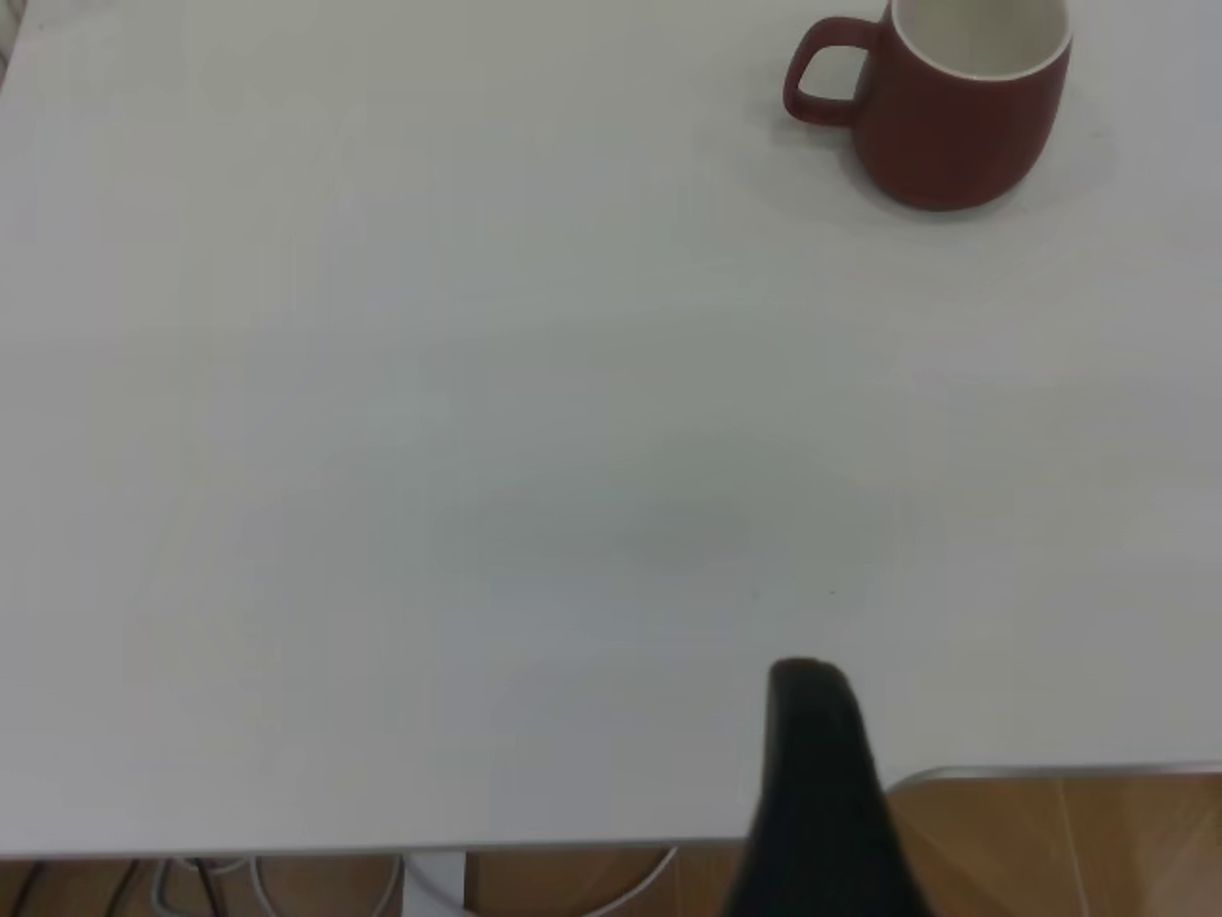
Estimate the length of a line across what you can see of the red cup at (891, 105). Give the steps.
Actual size ≈ 12.6 cm
Edge pixels: (785, 105), (1056, 105)
Size in the image = 1056 - 785 = 271 px
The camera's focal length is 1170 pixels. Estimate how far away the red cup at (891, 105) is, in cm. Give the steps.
Distance = focal length × actual size / size in the image = 1170 × 12.6 / 271 = 54.4 cm
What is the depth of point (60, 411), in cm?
53.9
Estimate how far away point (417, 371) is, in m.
0.541
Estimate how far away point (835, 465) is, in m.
0.516
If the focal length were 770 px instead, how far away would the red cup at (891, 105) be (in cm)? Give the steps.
Distance = focal length × actual size / size in the image = 770 × 12.6 / 271 = 35.8 cm
